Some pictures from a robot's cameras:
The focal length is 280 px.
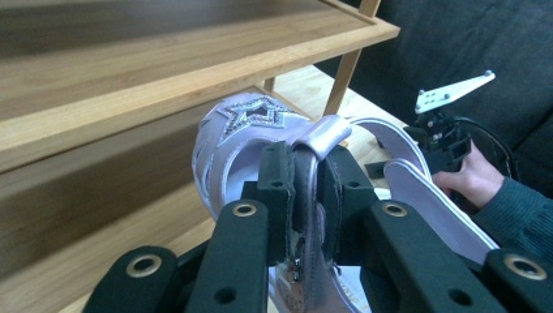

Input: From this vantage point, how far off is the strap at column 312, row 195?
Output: The depth is 9.1 centimeters.
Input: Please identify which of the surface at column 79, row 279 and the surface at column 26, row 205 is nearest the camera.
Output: The closer one is the surface at column 79, row 279.
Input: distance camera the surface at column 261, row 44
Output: That's 23.6 centimeters.
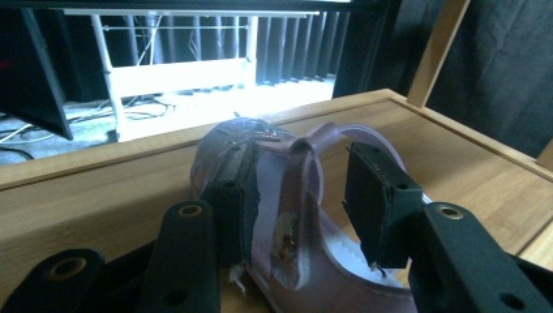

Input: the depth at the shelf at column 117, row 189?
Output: It's about 17.7 centimeters away.
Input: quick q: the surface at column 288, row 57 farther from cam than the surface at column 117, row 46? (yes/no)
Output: yes
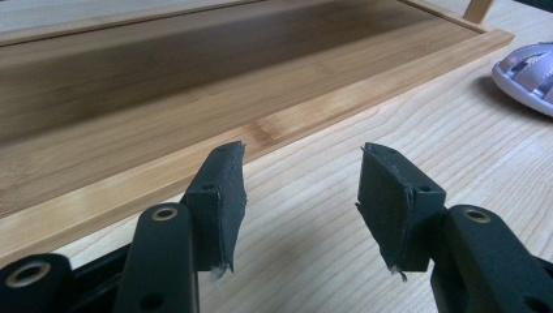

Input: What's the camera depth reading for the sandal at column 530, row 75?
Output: It's 20.3 centimeters away.
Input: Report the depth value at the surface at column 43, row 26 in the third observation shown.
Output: About 24.6 centimeters from the camera.
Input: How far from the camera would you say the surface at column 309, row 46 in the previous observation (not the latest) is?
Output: It's 217.9 centimeters away.
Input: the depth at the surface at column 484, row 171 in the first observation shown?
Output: Somewhere near 35.9 centimeters.
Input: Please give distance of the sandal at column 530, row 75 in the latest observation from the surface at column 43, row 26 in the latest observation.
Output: About 39.4 centimeters, straight-line.
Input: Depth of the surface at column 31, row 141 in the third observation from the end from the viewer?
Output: Maybe 12.2 centimeters.
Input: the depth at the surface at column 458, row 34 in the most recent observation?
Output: The surface at column 458, row 34 in the most recent observation sits about 29.6 centimeters away.
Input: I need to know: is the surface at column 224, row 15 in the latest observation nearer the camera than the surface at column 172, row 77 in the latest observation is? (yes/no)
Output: no
